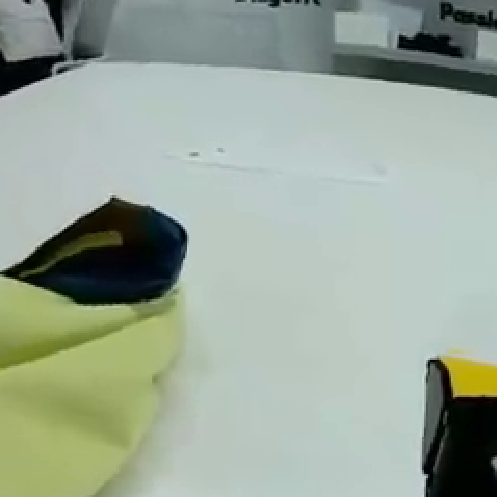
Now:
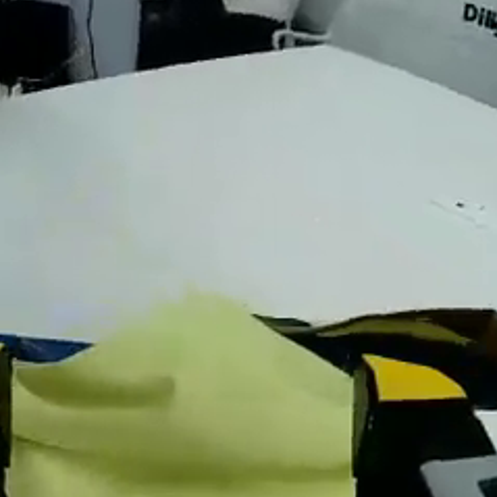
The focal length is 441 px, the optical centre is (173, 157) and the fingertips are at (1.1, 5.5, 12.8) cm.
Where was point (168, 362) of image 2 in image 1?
out of view
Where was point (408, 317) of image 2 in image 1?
[75, 232]
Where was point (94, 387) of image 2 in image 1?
out of view
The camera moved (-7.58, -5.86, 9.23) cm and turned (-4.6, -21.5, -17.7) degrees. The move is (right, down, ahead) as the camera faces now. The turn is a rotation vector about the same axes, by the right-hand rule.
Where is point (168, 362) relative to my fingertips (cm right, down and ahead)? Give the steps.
Same point in image 1: out of view, so can't triangulate
Depth ~ 14.3 cm
Right of the camera ~ -0.2 cm
Down from the camera ~ 7.2 cm
From the fingertips = (right, down, depth) - fingertips = (-0.2, 7.2, 14.3) - (1.1, 5.5, 12.8) = (-1.3, 1.7, 1.5) cm
Between the fingers? no
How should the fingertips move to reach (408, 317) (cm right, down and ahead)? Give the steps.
Same point in image 1: (75, 232)
Lens distortion: too large to triangulate
Depth ~ 18.5 cm
Right of the camera ~ 11.6 cm
Down from the camera ~ 7.9 cm
From the fingertips = (right, down, depth) - fingertips = (11.6, 7.9, 18.5) - (1.1, 5.5, 12.8) = (10.5, 2.4, 5.7) cm
Between the fingers? no
